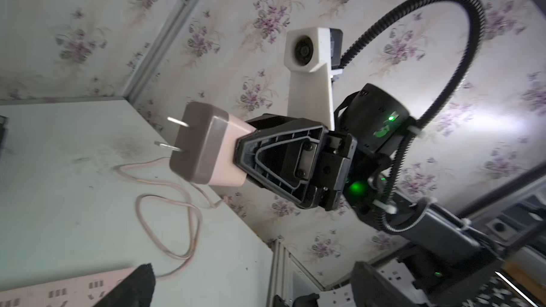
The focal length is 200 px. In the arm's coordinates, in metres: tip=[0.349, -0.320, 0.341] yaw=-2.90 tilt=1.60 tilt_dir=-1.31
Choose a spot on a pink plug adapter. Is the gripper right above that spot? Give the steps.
Pink plug adapter: at (206, 146)
Going straight down, the gripper lands: below the picture
Error right in the picture: about -0.049 m
Error up in the picture: about 0.038 m
Picture right, in the arm's axes = (cos(yaw), sin(yaw)) = (cos(-2.90), sin(-2.90)) = (-0.971, -0.239)
Picture up, in the arm's axes = (-sin(yaw), cos(yaw)) = (0.239, -0.971)
Move = error right * picture right + error up * picture up = -0.049 * (-0.971, -0.239) + 0.038 * (0.239, -0.971) = (0.057, -0.025) m
Target = tip + move = (0.349, -0.320) + (0.057, -0.025) = (0.406, -0.345) m
Distance to move = sqrt(0.057^2 + (-0.025)^2) = 0.062 m
Lined up (within 0.02 m)? 0.062 >= 0.02, so no
